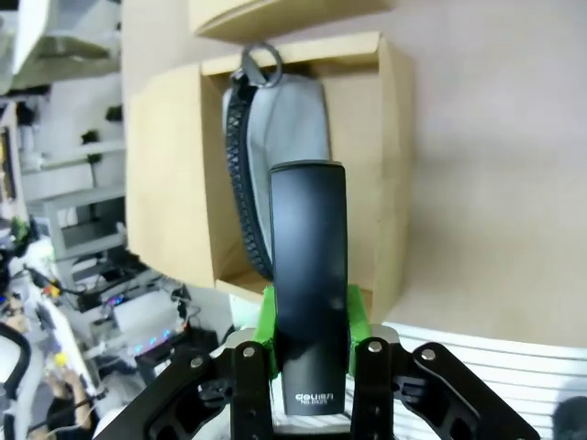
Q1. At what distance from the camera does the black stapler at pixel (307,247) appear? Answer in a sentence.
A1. Looking through the camera, the black stapler at pixel (307,247) is about 11.7 cm away.

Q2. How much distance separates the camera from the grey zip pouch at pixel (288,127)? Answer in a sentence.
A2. From the viewpoint of this photo, the grey zip pouch at pixel (288,127) is 29.0 cm away.

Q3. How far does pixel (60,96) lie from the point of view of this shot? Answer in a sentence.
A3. The range from the camera to pixel (60,96) is 272.7 cm.

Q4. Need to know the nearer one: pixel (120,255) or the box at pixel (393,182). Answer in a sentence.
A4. In this photo, of pixel (120,255) and the box at pixel (393,182), the one closer to the camera is the box at pixel (393,182).

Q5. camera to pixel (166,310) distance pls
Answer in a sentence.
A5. The range from the camera to pixel (166,310) is 210.0 cm.

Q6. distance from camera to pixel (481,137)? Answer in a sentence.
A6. The estimated depth of pixel (481,137) from the camera is 25.3 cm.

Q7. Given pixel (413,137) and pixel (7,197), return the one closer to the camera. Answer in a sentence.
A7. Looking at pixel (413,137) and pixel (7,197), the camera sits closer to pixel (413,137).

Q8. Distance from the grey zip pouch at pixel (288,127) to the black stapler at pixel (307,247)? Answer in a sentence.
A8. Measured in 3D, the distance from the black stapler at pixel (307,247) to the grey zip pouch at pixel (288,127) is 19.7 cm.

